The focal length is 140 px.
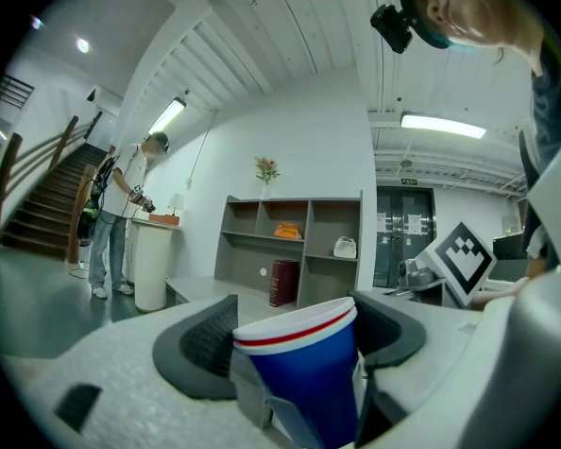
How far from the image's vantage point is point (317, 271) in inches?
29.03

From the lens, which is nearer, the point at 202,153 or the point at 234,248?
the point at 234,248

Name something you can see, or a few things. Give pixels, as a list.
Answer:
- cup (306,374)

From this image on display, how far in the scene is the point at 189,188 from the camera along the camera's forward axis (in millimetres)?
1609

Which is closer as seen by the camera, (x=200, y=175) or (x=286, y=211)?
(x=286, y=211)

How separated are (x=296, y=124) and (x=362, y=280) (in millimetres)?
1225

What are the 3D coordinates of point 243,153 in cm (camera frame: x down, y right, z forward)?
(-66.6, -35.5, 124.8)

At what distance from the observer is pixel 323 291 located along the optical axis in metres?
0.702

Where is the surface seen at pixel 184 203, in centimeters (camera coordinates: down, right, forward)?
(-25.9, -119.0, 159.2)

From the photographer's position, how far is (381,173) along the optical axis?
2606 mm

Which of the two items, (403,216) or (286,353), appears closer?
(286,353)

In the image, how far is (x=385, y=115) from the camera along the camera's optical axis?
1.351 meters

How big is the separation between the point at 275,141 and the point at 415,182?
2853 millimetres

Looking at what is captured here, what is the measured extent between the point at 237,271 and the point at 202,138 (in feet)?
6.514

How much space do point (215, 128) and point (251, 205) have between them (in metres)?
1.561

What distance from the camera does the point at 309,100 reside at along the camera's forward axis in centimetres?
103.6

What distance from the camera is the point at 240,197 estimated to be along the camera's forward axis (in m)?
1.146

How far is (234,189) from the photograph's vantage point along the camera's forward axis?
3.927 ft
